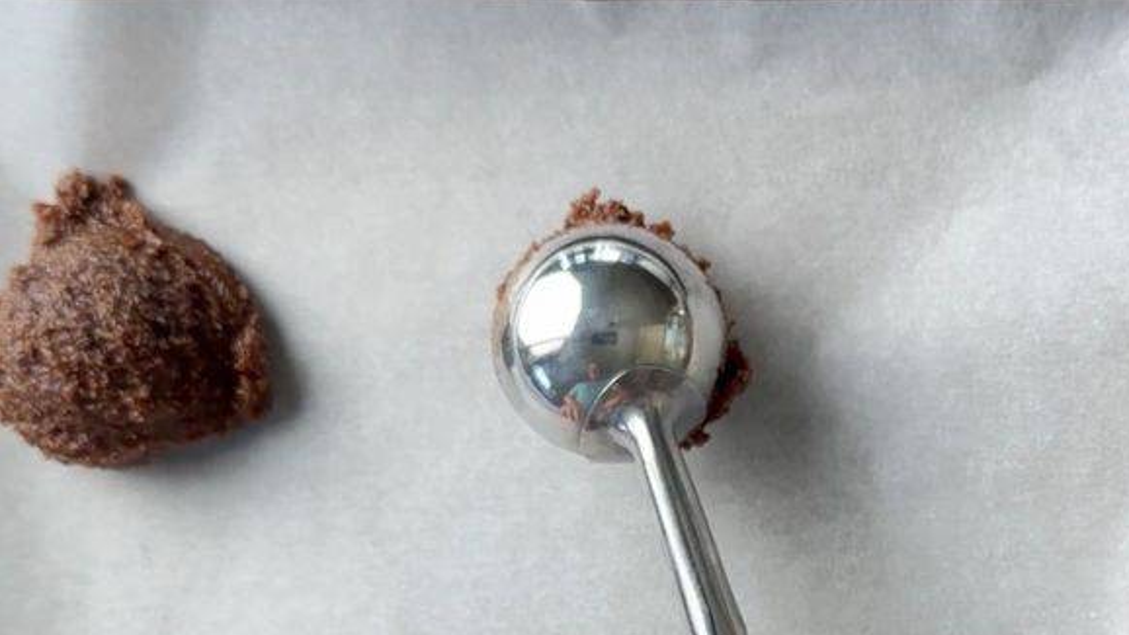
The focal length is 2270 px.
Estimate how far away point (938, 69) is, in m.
0.407
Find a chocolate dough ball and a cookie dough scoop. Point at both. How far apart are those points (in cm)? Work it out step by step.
Chocolate dough ball: at (118, 333), depth ≈ 39.3 cm
Cookie dough scoop: at (641, 405), depth ≈ 39.5 cm
Offset in the image plane ≈ 9.1 cm
Depth offset = 39.5 - 39.3 = 0.2 cm
Distance = sqrt(offset in the image plane^2 + depth offset^2) = sqrt(9.1^2 + 0.2^2) = 9.1 cm
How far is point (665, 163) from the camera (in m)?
0.411
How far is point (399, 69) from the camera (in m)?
0.408
